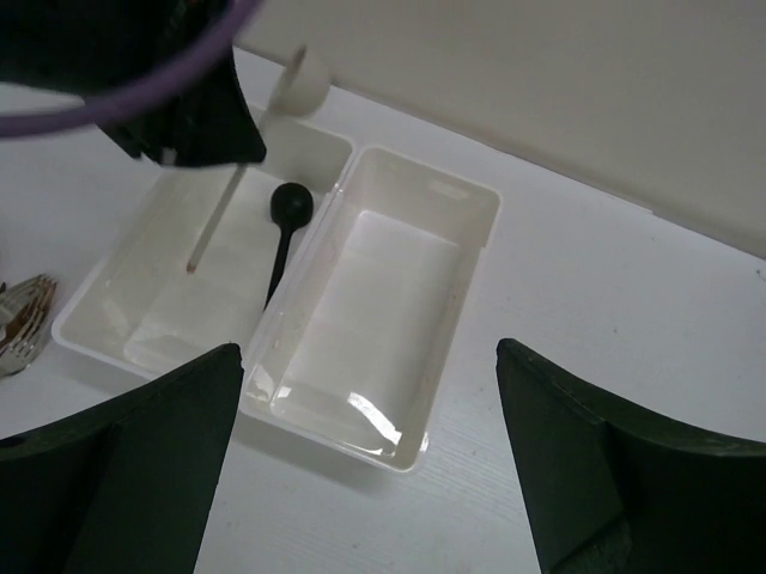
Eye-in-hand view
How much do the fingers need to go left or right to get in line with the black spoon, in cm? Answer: Left by 8.8cm
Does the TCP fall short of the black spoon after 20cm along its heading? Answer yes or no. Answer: Yes
